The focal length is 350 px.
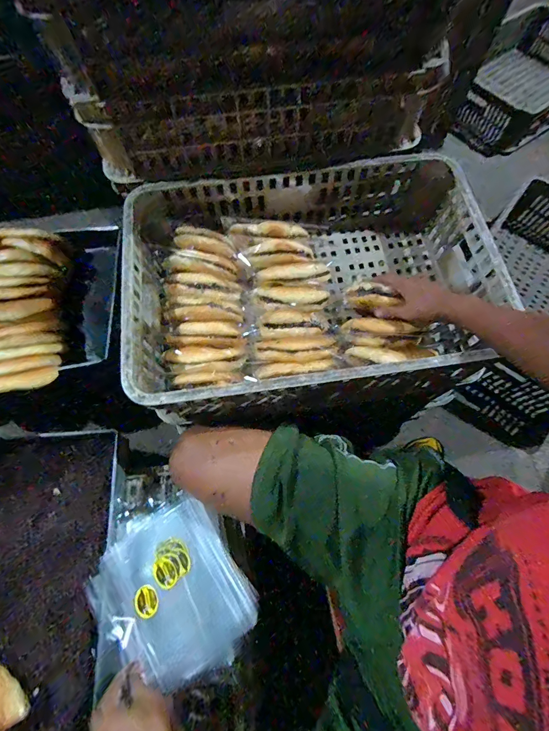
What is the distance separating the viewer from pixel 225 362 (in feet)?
1.929

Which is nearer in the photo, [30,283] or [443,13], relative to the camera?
[443,13]

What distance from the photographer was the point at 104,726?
0.377 m

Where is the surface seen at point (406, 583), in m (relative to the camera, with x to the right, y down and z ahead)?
(0.150, 0.249, 0.393)

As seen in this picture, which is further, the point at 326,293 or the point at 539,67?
the point at 539,67

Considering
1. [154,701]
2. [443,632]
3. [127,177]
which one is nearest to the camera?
[443,632]

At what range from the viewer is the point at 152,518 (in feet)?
1.822

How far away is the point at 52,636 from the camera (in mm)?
501

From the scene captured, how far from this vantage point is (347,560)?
1.468ft

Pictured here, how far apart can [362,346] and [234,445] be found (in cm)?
27.8

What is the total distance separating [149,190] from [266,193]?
212mm

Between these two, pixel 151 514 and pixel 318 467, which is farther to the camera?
pixel 151 514

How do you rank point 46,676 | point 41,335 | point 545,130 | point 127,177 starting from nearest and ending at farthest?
point 46,676 < point 127,177 < point 41,335 < point 545,130

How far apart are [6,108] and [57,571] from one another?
1.220 metres

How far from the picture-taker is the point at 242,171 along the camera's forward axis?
25.15 inches

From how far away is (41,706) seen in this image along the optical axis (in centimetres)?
45.8

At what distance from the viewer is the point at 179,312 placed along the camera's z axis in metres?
0.606

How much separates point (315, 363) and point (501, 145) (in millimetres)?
1269

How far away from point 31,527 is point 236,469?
0.346 m

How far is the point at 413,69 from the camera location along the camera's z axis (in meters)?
0.558

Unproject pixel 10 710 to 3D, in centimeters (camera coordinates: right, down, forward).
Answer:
(-33.1, 43.4, 43.8)

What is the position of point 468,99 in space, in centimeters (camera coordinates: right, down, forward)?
(64.8, -88.7, 116.3)

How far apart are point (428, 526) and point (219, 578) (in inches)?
12.21
